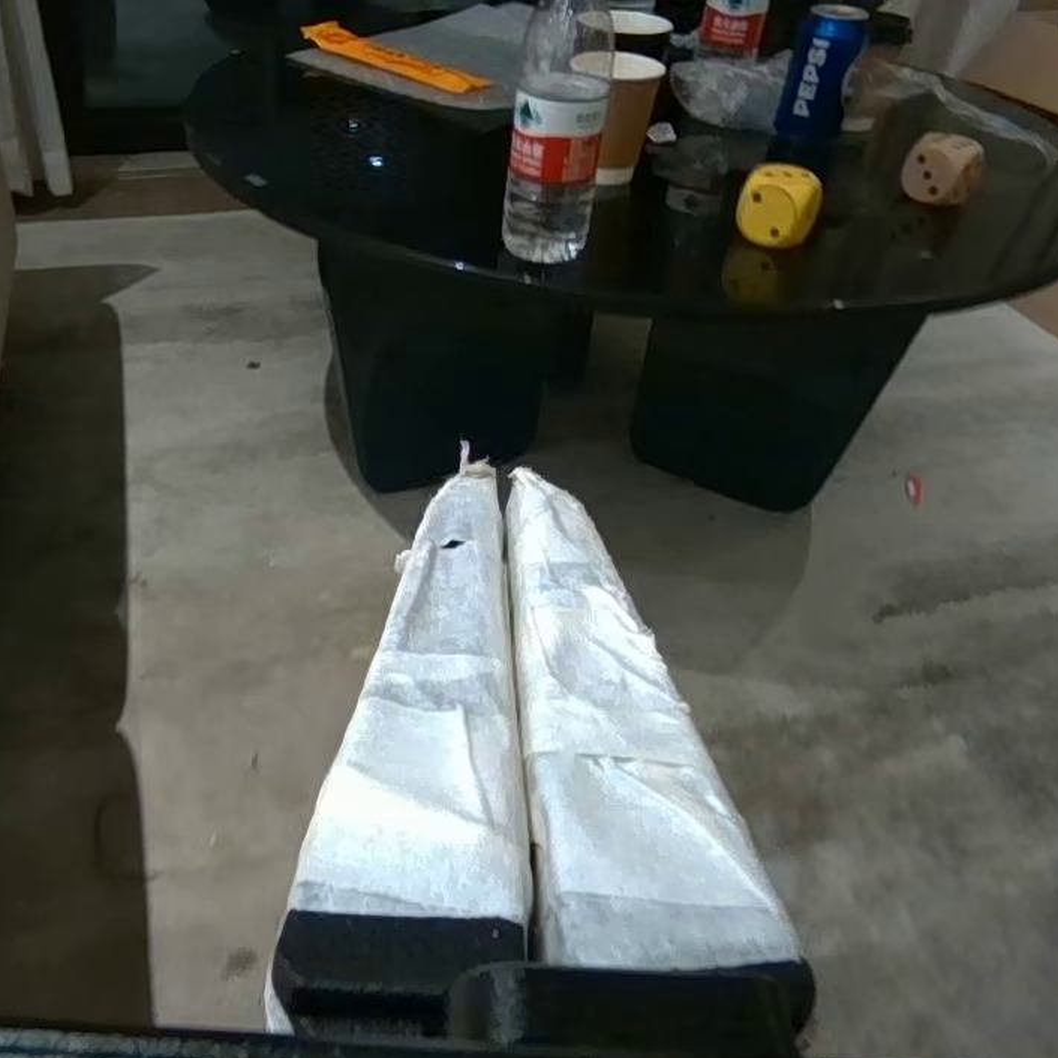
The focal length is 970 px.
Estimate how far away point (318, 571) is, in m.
1.11
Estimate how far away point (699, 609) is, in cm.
108.8
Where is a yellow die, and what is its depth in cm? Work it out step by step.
Position in the image: (783, 195)
Endpoints: (768, 245), (788, 165)
Size in the image = sqrt((788 - 768)^2 + (245 - 165)^2) = 82 px
Physical size ≈ 6.2 cm
Depth = focal length * physical size / size in the image = 970 * 6.2 / 82 = 73.3 cm
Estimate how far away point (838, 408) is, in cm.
109.7
